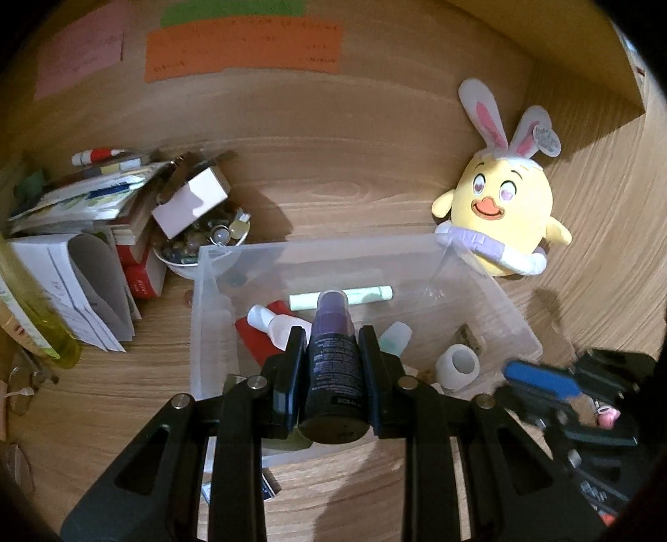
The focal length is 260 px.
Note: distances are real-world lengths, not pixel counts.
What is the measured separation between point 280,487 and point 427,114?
42.1 cm

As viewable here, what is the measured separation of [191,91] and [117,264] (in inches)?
7.29

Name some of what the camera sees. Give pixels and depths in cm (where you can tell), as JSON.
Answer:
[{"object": "tape roll", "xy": [458, 362], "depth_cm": 20.4}, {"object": "green tube", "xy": [371, 295], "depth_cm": 26.1}, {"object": "tabletop", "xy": [125, 396]}, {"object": "plush chick", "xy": [500, 208], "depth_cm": 26.3}, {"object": "clear bin", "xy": [216, 317]}]

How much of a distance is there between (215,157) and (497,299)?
0.33m

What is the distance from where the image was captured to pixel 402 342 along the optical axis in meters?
0.21

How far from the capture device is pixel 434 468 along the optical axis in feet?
0.14

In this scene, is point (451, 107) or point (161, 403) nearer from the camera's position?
point (161, 403)

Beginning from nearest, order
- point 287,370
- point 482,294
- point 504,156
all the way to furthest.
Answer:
point 287,370 → point 482,294 → point 504,156

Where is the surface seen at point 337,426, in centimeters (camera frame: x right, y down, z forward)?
(0.1, 5.3, 7.5)

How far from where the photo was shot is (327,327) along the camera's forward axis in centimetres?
11.4

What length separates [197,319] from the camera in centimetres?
14.2

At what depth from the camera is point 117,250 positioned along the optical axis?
169 mm

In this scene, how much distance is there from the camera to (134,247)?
0.18 m

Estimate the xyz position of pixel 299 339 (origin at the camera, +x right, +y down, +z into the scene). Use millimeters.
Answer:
(-15, 30, 109)

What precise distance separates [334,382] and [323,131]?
26.8 cm

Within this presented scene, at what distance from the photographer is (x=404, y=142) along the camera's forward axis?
11.82 inches

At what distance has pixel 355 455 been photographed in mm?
159

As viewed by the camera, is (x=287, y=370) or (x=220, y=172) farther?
(x=220, y=172)
